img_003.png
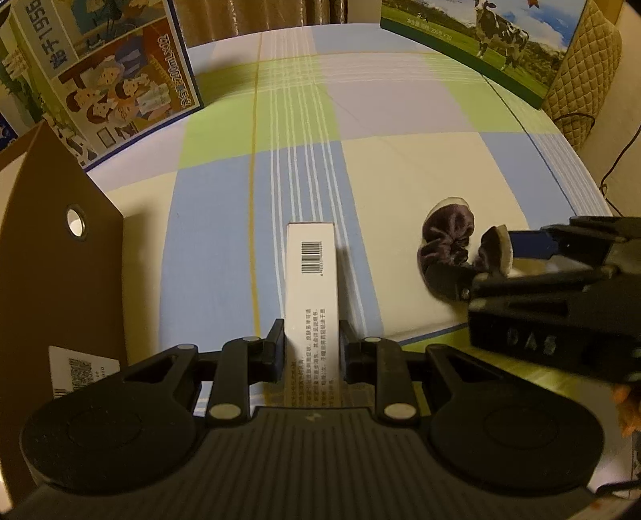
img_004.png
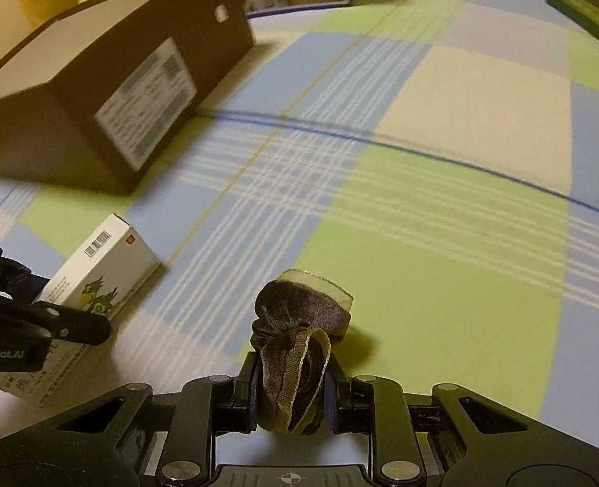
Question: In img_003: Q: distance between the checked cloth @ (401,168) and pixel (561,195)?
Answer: 17.6 centimetres

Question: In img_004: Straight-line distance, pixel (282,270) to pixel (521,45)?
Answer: 36.4 centimetres

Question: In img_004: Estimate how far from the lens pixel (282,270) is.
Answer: 20.9 centimetres

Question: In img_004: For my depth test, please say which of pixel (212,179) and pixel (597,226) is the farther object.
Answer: pixel (212,179)

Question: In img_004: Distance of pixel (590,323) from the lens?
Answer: 15.2 centimetres

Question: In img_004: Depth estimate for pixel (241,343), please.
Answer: 18.6 centimetres

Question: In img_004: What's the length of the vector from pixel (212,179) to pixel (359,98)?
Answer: 13.6 centimetres

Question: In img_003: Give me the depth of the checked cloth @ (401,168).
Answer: 23.2 centimetres

